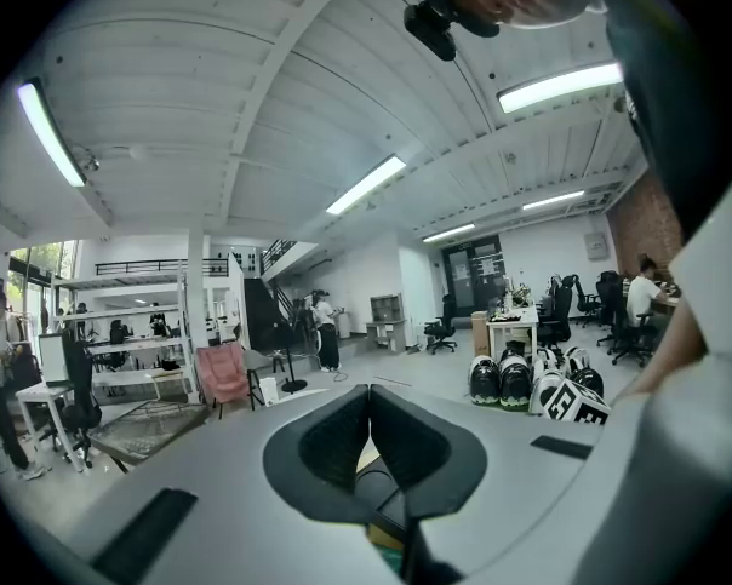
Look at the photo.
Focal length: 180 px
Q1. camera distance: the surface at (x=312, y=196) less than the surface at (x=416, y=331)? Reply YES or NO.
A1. YES.

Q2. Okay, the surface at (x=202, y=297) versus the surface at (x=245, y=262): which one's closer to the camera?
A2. surface at (x=202, y=297)

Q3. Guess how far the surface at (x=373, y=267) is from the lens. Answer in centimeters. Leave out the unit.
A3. 451

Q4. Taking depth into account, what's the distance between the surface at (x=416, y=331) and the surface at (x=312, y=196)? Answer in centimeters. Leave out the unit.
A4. 342

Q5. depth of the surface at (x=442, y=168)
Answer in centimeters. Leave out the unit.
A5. 210

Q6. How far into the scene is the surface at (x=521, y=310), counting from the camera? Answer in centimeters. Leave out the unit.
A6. 216

